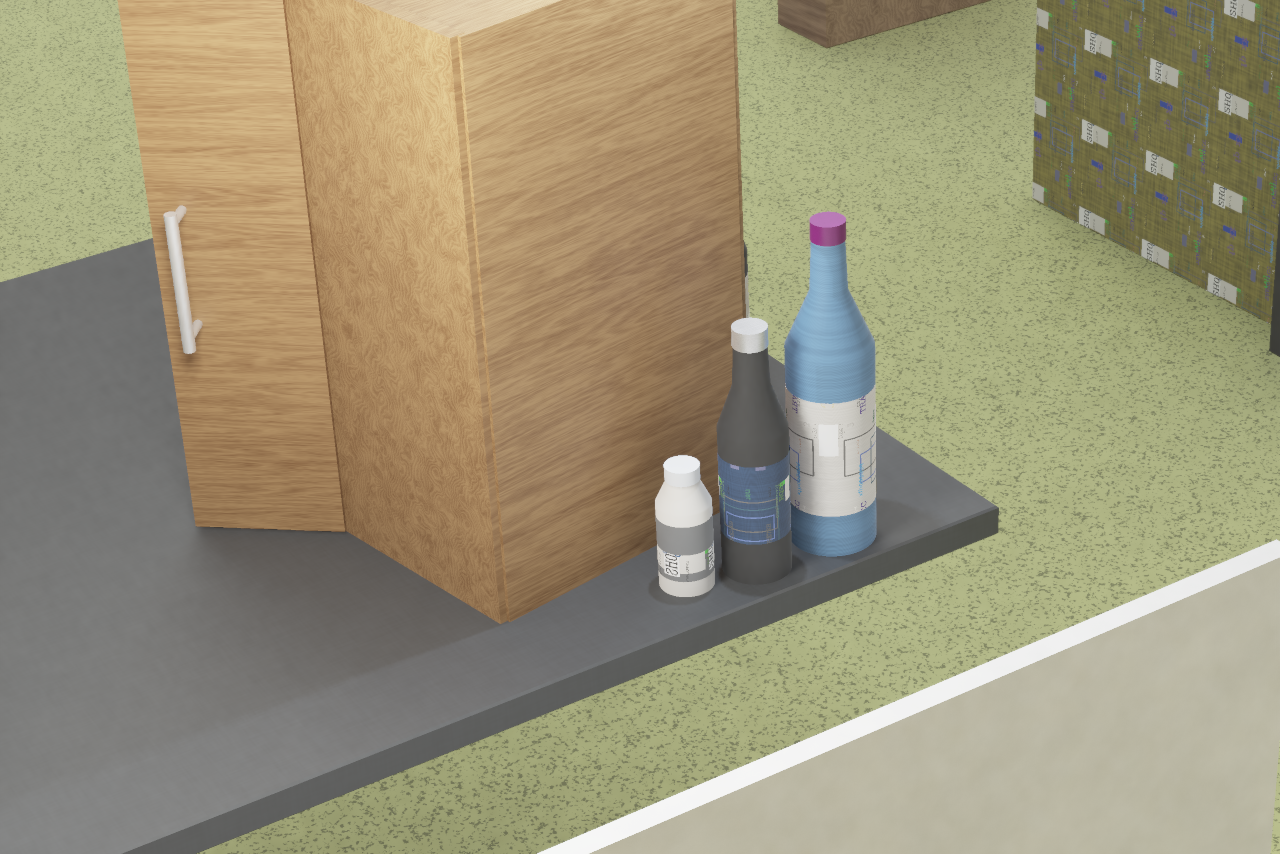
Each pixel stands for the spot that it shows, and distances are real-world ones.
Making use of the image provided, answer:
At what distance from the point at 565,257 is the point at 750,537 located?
0.970ft

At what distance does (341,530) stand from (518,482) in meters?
0.250

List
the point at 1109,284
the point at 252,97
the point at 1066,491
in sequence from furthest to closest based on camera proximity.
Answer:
the point at 1109,284 > the point at 1066,491 > the point at 252,97

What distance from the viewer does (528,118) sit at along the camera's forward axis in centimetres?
213.9

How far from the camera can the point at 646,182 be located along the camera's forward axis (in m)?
2.252

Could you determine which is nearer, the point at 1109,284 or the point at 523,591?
the point at 523,591

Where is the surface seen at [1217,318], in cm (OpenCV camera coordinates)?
(86.4, -16.2, 416.2)

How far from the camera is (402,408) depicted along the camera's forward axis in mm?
2311

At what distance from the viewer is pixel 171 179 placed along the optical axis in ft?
7.559

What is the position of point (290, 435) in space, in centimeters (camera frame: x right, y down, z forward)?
(-30.3, 0.7, 241.2)

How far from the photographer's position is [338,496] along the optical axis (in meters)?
2.437

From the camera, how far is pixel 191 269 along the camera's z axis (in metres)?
2.344

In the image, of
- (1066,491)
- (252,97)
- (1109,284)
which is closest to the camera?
(252,97)

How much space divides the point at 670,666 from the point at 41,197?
5.970 feet

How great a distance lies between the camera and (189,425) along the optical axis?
2.422 m

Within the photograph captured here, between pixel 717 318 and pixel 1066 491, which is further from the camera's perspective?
pixel 1066 491

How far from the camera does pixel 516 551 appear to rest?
90.44 inches

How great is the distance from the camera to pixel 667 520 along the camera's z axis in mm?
2310

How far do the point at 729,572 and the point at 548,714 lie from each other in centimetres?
104.0

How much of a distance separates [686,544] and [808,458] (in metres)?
0.129

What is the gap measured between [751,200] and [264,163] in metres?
2.374

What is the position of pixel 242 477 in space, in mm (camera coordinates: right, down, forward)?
(-349, 44, 2441)
